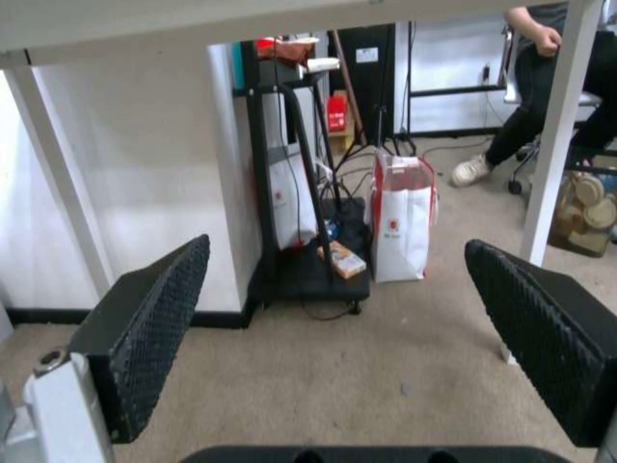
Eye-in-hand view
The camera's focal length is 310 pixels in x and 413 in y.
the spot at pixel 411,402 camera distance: 30.4 inches
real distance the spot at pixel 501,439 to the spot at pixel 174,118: 38.8 inches
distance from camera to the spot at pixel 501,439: 26.4 inches
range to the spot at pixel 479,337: 36.1 inches
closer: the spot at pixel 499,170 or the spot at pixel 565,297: the spot at pixel 565,297
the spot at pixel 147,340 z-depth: 3.0 inches
